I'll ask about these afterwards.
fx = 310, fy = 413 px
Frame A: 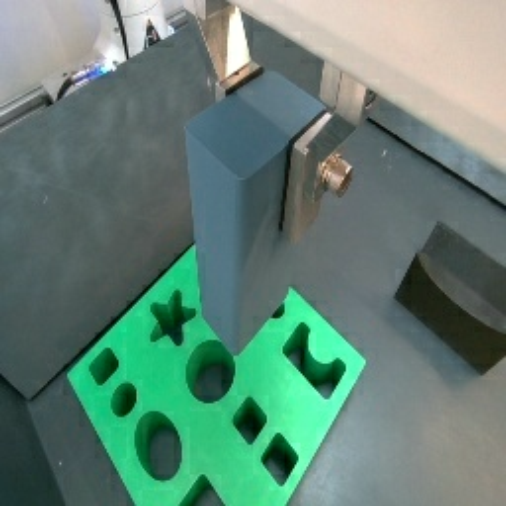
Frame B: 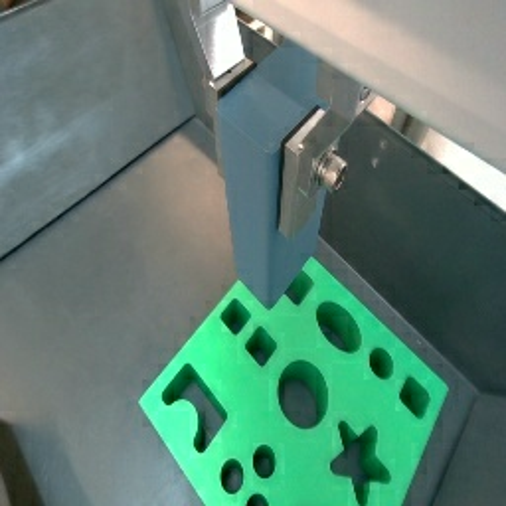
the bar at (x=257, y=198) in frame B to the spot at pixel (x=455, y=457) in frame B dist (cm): 35.1
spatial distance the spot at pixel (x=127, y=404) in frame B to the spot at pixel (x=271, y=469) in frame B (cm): 17.1
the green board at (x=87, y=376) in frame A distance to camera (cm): 33.2
